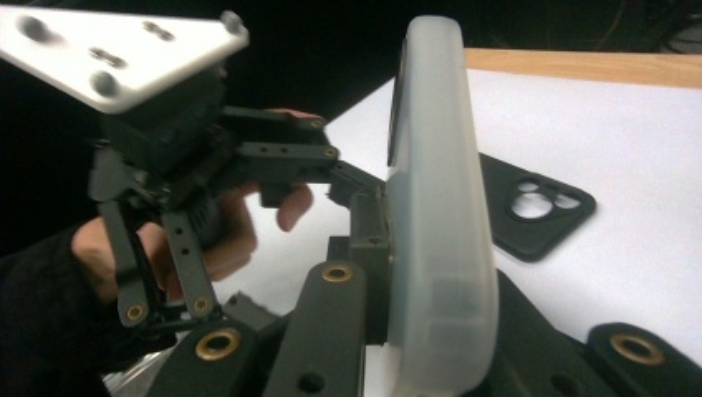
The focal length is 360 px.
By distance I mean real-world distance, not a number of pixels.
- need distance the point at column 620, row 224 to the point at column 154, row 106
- ~30 cm
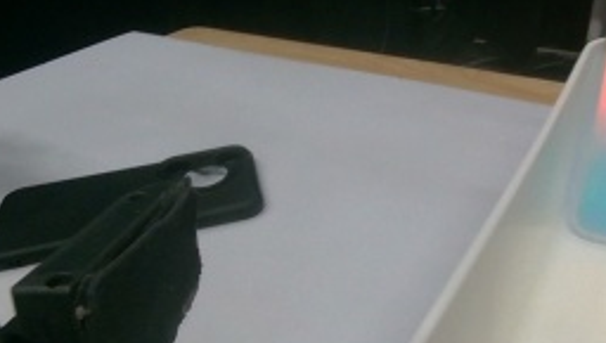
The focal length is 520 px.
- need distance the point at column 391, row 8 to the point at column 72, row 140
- ~127 cm
